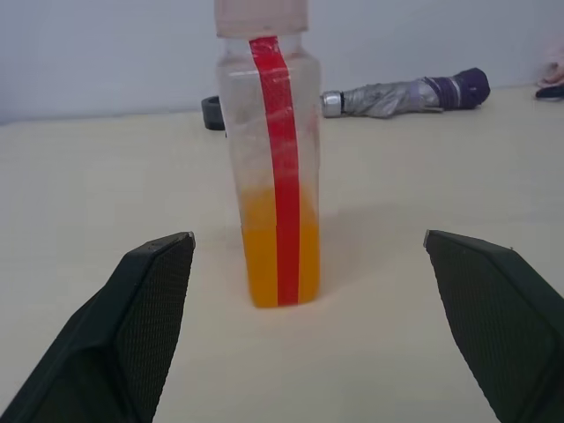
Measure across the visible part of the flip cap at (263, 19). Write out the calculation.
Actual size ≈ 3.6 cm
Opposite edges: (216, 19), (307, 19)
Apparent size = 307 − 216 = 91 px
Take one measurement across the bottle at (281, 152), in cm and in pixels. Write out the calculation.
Actual size ≈ 3.9 cm
Opposite edges: (231, 154), (318, 151)
Apparent size = √((318 − 231)² + (154 − 151)²) = 87 px
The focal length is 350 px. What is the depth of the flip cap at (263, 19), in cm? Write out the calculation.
Depth = focal length × actual size ÷ apparent size = 350 × 3.6 ÷ 91 = 13.8 cm
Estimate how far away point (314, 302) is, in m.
0.201
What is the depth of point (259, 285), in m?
0.186
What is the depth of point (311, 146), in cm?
15.4
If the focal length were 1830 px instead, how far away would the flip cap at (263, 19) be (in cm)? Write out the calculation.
Depth = focal length × actual size ÷ apparent size = 1830 × 3.6 ÷ 91 = 72.4 cm
